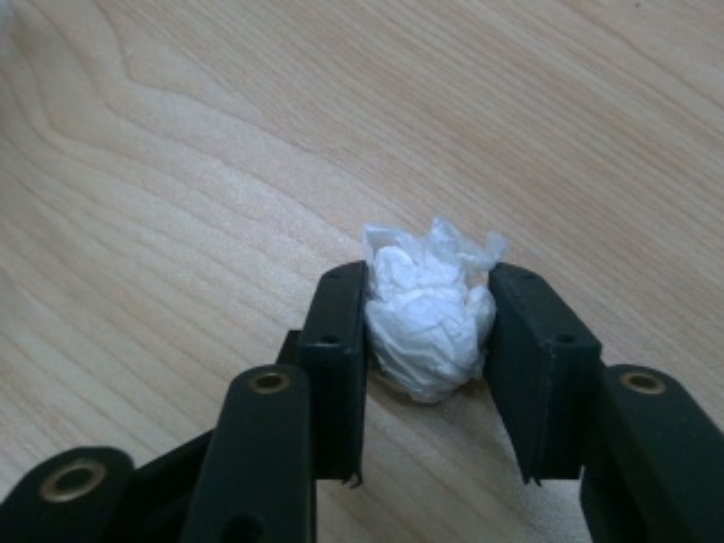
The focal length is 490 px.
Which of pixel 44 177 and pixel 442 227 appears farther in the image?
pixel 44 177

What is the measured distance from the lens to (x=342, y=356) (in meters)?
0.07

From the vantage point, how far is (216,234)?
0.13 metres

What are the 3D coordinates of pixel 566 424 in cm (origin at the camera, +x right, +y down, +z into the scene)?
(3.1, 2.3, 7.2)

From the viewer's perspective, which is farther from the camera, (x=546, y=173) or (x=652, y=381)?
(x=546, y=173)

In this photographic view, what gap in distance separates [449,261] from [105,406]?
84 mm

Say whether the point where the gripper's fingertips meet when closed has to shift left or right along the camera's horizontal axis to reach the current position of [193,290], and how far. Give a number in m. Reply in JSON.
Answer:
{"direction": "left", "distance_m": 0.055}

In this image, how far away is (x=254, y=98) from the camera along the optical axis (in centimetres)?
14.0

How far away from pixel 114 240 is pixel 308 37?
0.08 m

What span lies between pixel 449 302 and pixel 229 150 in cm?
8.0

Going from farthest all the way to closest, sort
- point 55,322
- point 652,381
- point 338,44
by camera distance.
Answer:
point 338,44 → point 55,322 → point 652,381

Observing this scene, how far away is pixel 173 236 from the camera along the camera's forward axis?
127mm

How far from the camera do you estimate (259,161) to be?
133mm

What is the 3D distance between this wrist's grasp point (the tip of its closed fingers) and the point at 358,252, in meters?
0.02

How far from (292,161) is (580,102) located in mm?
81

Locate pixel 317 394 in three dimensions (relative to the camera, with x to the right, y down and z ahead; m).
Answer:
(-0.006, 0.018, 0.073)

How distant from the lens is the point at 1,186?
0.13m

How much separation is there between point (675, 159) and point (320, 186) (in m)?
0.09

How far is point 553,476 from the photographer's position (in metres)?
0.07

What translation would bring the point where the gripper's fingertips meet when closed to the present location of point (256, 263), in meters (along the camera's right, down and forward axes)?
(-0.040, -0.008, 0.011)

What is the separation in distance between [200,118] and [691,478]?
0.14 m

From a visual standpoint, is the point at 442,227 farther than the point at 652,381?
Yes

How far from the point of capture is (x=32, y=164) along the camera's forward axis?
0.14 metres

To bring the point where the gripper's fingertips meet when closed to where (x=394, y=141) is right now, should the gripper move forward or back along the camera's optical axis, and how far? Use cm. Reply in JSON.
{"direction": "forward", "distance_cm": 2.1}

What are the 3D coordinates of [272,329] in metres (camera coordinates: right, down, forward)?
(-0.021, 0.014, 0.117)

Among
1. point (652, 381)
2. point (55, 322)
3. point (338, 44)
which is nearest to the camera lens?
point (652, 381)

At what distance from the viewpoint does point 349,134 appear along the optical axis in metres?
0.13
